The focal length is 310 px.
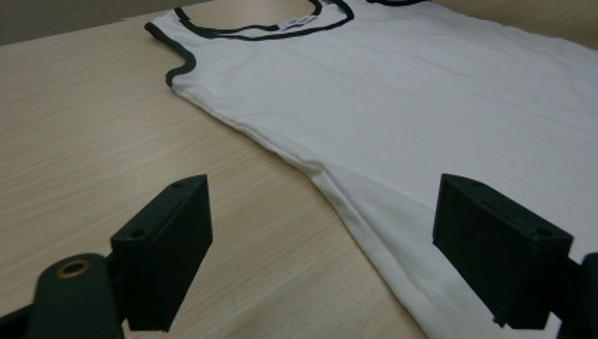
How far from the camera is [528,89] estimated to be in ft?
0.79

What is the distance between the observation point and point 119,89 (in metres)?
0.27

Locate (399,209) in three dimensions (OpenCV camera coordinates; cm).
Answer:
(5.0, 2.0, 15.2)

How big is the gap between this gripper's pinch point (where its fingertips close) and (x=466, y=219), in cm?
4.7

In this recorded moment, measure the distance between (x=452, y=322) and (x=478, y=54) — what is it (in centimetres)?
27.3

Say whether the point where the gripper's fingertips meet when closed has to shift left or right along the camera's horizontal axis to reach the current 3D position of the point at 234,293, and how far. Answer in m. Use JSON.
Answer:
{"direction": "left", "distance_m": 0.037}

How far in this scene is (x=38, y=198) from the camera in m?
0.17

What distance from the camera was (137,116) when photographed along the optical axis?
235 mm

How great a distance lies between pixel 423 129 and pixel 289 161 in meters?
0.10

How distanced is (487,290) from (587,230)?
112mm

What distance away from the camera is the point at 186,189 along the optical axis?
0.09 metres

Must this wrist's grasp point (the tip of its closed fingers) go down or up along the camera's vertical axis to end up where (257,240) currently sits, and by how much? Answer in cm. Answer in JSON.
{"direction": "down", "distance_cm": 2.7}

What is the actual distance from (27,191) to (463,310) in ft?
0.77

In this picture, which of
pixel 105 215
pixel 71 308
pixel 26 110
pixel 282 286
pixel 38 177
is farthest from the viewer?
pixel 26 110

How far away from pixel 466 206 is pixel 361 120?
0.14 m

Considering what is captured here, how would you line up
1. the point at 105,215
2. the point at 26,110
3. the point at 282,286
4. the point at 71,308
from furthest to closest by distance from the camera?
the point at 26,110 > the point at 105,215 > the point at 282,286 > the point at 71,308

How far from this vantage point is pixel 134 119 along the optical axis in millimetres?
232

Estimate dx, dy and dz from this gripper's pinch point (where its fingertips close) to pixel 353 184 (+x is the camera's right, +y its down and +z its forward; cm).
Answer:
(1.9, 0.0, 4.8)

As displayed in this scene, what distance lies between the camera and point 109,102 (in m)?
0.25

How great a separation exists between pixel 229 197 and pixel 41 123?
0.18 metres

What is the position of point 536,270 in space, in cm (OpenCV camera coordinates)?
(5.1, 2.1, 6.5)

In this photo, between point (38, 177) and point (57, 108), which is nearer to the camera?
point (38, 177)

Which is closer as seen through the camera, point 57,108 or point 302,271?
point 302,271

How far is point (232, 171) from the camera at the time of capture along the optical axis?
18.5 cm

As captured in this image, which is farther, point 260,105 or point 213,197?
point 260,105

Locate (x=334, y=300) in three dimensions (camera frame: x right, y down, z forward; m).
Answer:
(0.015, 0.054, 0.126)

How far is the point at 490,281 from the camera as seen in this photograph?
7.6 centimetres
